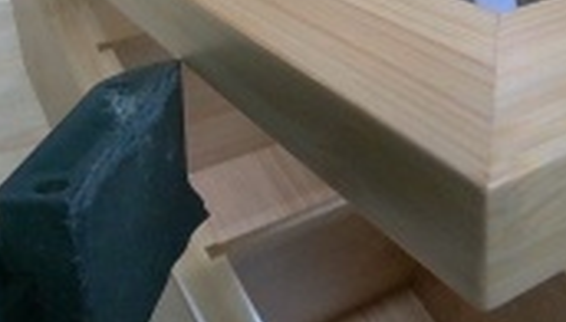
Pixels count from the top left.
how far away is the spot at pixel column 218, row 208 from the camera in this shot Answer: The camera is 24.4 centimeters from the spot at pixel column 218, row 208.
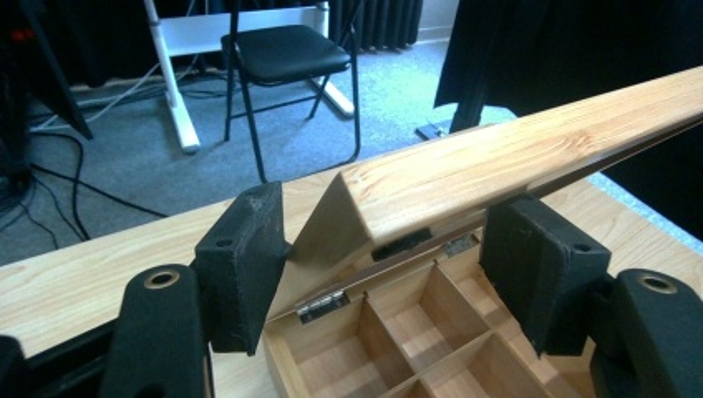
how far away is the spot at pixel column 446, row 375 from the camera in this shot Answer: The camera is 27.7 centimeters from the spot at pixel column 446, row 375.
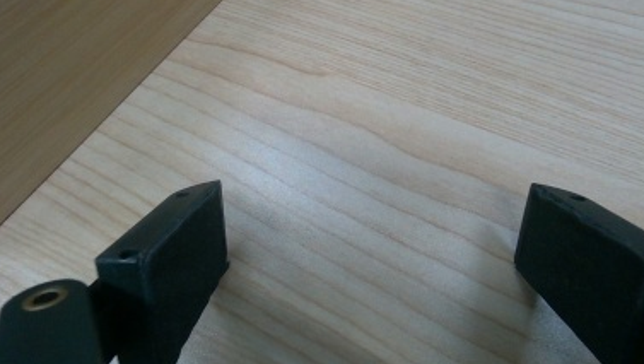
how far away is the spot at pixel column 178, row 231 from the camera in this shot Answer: The camera is 6.9 centimeters from the spot at pixel column 178, row 231.
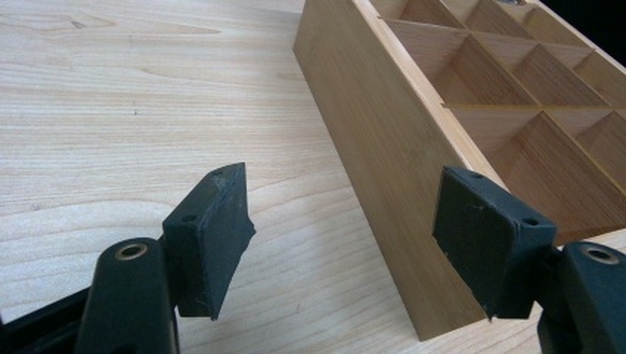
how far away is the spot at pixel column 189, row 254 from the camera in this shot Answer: The camera is 7.0 centimeters from the spot at pixel column 189, row 254.
